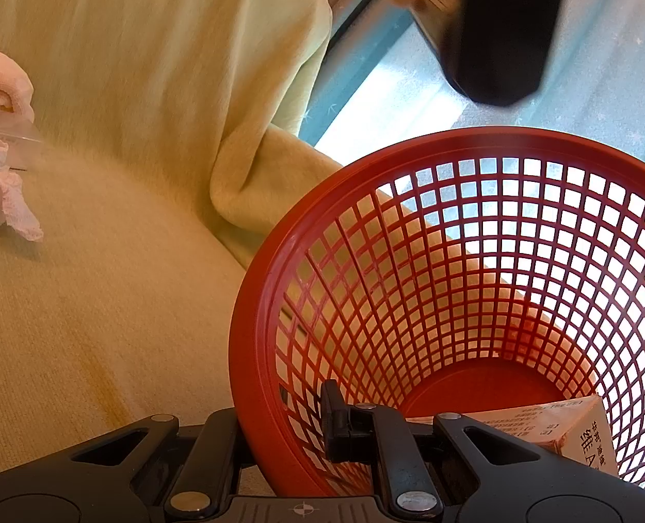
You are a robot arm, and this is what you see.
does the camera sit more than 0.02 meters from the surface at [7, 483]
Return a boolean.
true
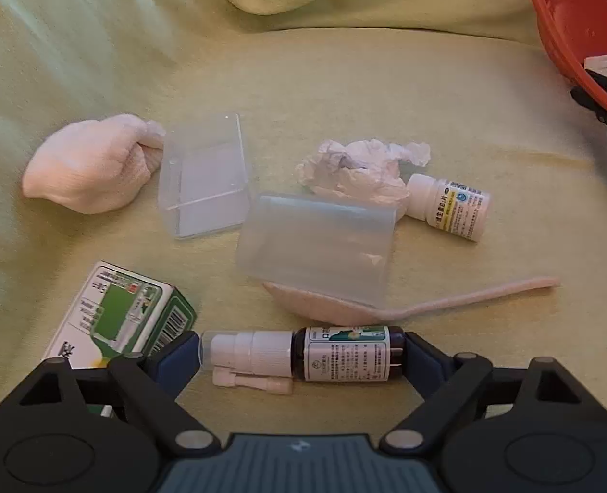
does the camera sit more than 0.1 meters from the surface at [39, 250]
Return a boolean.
true
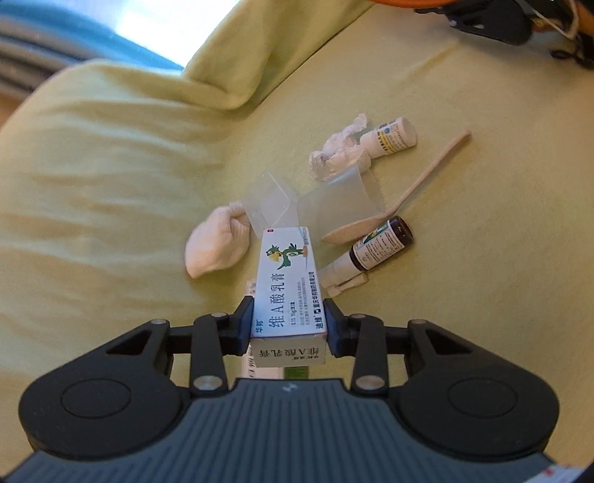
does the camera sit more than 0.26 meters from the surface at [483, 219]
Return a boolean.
false
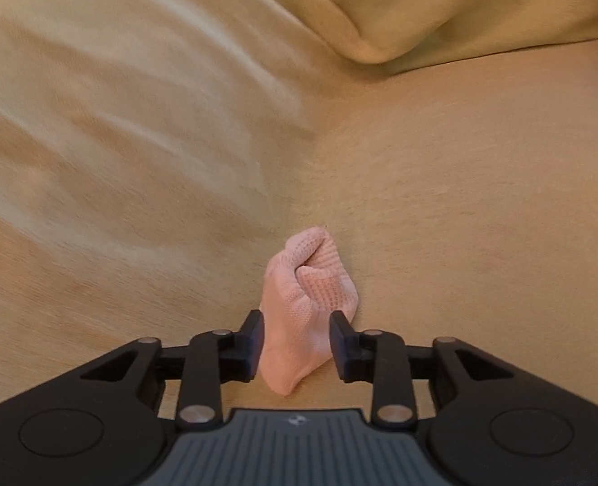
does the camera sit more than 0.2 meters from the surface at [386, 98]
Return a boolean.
true
